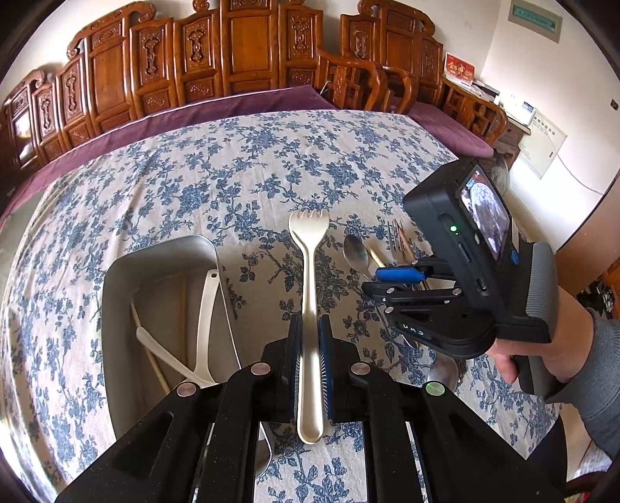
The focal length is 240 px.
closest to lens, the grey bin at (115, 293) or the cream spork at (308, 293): The cream spork
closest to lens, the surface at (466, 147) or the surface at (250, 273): The surface at (250, 273)
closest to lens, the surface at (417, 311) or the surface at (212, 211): The surface at (417, 311)
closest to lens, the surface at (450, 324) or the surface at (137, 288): The surface at (450, 324)
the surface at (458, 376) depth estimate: 19.4 cm
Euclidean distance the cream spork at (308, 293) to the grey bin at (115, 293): 19.5 cm
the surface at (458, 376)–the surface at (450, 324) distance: 13.2 cm
